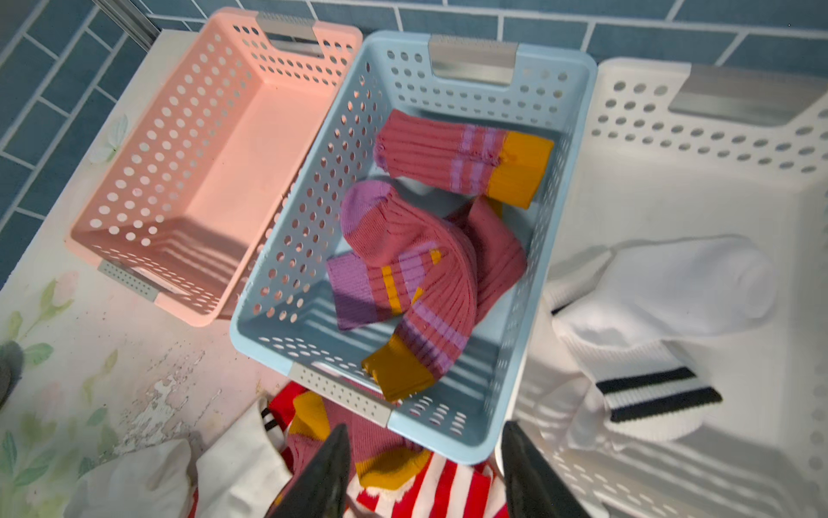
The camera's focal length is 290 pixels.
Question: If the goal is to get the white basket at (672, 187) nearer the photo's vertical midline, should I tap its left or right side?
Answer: right

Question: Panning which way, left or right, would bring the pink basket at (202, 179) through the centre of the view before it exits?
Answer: left

